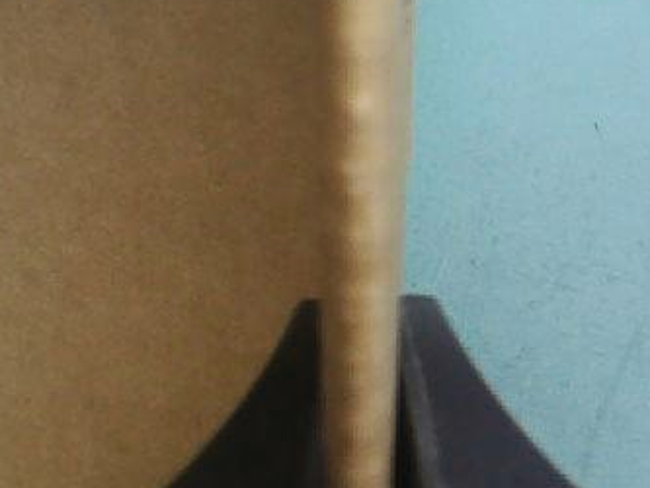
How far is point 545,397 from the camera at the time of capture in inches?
15.61

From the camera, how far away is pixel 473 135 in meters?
0.435

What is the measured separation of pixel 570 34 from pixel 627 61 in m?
0.029

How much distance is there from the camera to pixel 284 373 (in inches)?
3.96

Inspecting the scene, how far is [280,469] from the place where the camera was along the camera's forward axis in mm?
84

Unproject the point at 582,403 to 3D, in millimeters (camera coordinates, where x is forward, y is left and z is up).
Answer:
(394, -103, -63)

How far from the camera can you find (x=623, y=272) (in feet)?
1.333

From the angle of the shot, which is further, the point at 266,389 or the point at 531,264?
the point at 531,264

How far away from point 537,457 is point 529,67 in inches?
14.77

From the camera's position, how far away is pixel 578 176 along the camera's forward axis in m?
0.422

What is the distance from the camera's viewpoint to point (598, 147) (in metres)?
0.425

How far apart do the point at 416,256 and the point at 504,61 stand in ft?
0.338

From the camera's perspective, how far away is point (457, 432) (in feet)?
0.293

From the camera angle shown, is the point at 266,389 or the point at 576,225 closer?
the point at 266,389

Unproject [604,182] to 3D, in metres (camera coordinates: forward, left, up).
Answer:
(0.419, -0.122, 0.027)

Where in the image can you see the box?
(28,81)

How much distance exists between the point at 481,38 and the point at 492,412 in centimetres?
37.6

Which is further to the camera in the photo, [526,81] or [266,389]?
[526,81]
